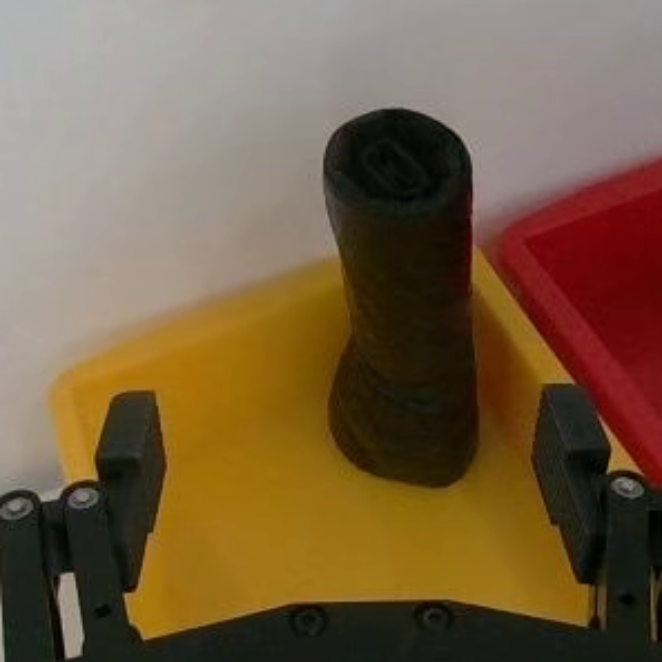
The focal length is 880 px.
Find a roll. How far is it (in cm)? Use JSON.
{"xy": [402, 313], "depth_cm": 27.8}
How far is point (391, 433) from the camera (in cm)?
34.4
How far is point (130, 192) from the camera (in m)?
0.317
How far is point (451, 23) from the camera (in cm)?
30.4
